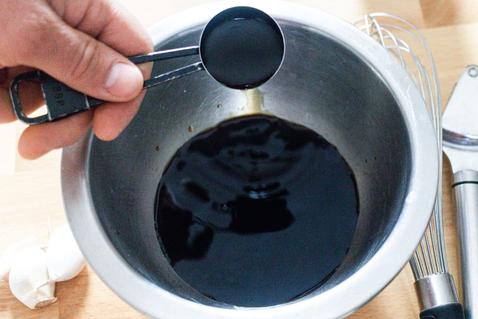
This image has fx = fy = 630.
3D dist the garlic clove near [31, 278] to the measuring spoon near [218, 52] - 153 millimetres
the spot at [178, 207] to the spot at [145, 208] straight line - 19 millimetres
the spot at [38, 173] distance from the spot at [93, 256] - 111 millimetres
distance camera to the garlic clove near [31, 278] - 332 millimetres
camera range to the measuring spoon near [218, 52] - 326 millimetres
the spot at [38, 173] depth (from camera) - 369 millimetres
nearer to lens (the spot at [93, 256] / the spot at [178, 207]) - The spot at [93, 256]
